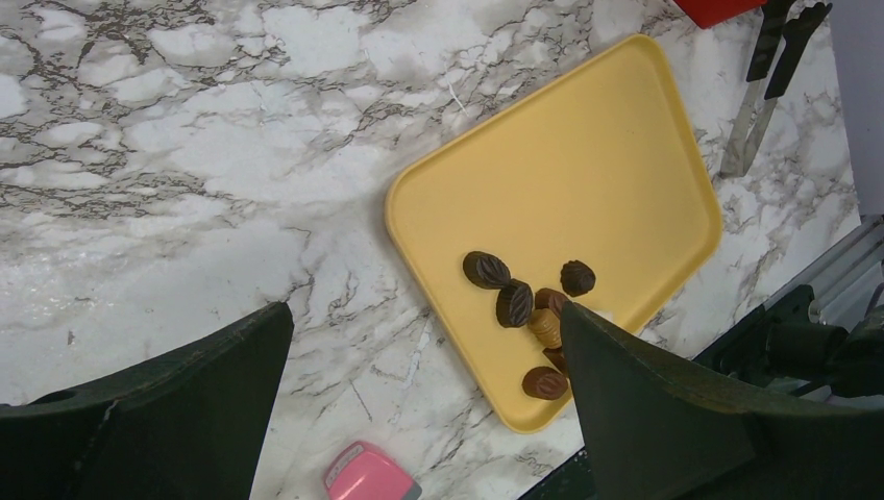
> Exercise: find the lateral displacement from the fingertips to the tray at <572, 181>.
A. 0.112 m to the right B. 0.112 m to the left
A
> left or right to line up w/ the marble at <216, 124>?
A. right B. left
B
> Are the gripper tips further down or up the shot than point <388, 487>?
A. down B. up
B
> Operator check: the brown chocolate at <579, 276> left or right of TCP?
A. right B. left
A
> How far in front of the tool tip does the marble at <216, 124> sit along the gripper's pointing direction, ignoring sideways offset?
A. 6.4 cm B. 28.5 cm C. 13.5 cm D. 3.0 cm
C
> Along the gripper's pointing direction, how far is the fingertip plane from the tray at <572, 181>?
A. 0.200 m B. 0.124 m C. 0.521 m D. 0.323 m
A
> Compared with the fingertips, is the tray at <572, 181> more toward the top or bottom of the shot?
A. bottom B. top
B
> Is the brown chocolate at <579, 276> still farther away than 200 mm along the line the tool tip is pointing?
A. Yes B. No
B
